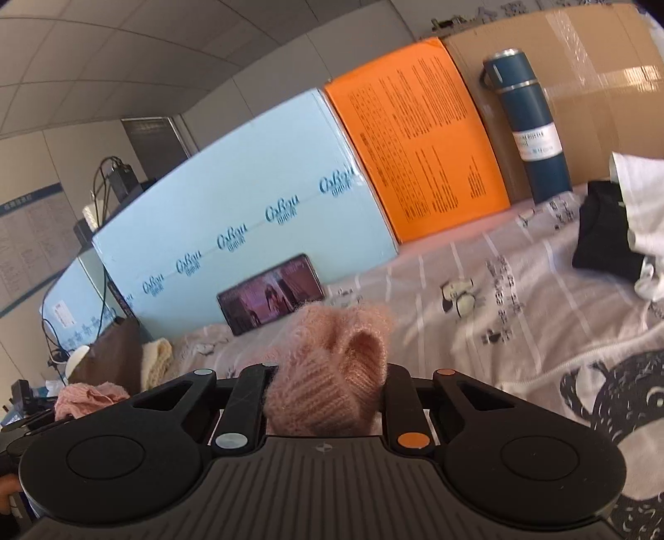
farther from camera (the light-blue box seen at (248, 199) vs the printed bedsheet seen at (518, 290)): the light-blue box
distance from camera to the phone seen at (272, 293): 463 millimetres
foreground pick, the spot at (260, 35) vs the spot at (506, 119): the spot at (506, 119)
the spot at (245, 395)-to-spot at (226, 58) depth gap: 2886 millimetres
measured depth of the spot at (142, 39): 1693 millimetres
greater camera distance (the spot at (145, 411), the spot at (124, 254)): the spot at (124, 254)
